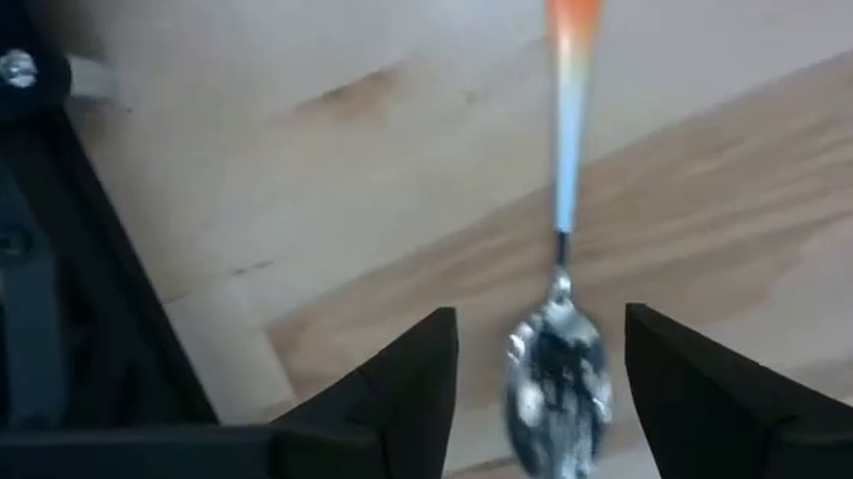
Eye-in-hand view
How far ahead, along the approach direction, is the spoon @ (563, 375) from the gripper fingers? Measure in millimetres. Roughly is fine. Digits only. 36
How far apart sideways are the gripper tips and the spoon @ (563, 375), and in what direction? Measure in millimetres. Roughly is fine. right: 12
How big a vertical shift, in the gripper's own frame, aims the gripper at the spoon @ (563, 375)? Measure in millimetres. Roughly is fine. down: 37
